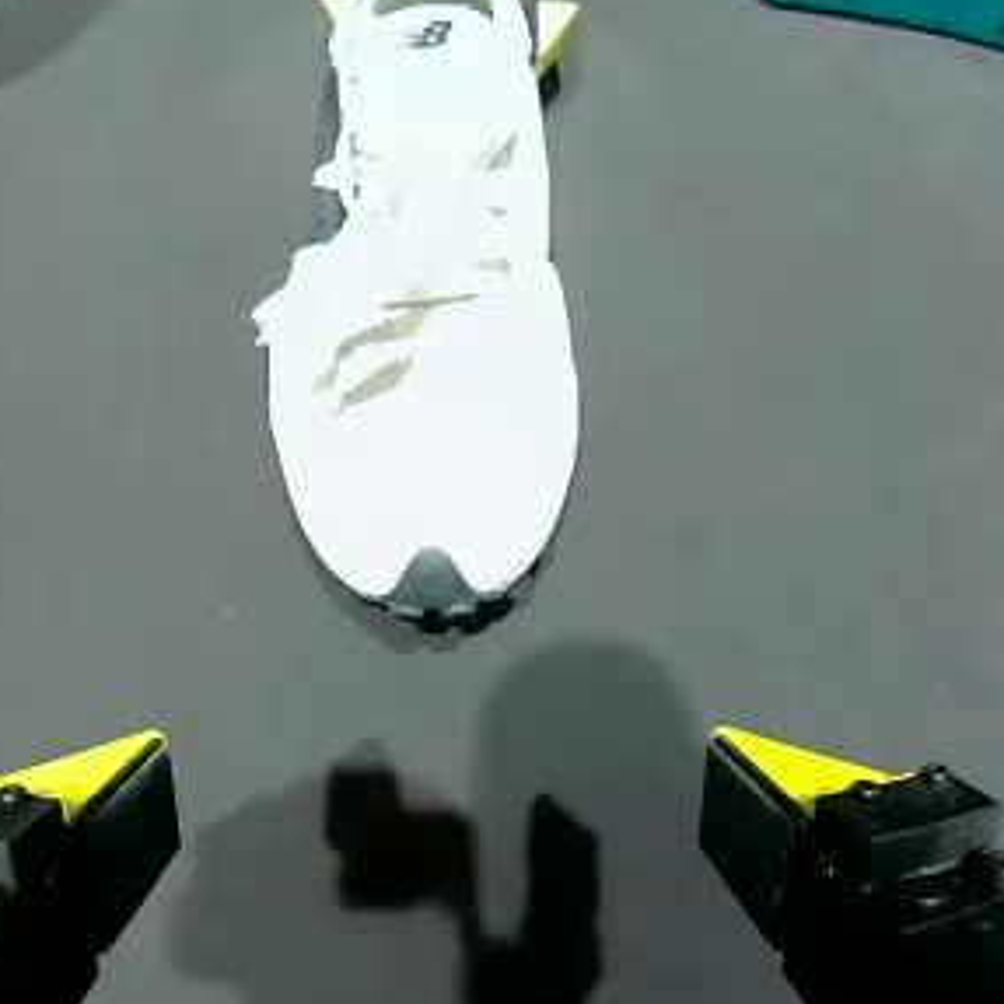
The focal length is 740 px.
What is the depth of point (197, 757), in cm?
22.9
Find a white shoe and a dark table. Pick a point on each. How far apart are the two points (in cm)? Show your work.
White shoe: pixel (418, 306), depth ≈ 21.7 cm
Dark table: pixel (879, 271), depth ≈ 30.6 cm
Difference across the image ≈ 22.7 cm
Depth difference = 30.6 − 21.7 = 8.9 cm
Total distance = √(difference across the image² + depth difference²) = √(22.7² + 8.9²) = 24.4 cm
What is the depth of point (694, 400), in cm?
27.9
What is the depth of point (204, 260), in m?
0.31
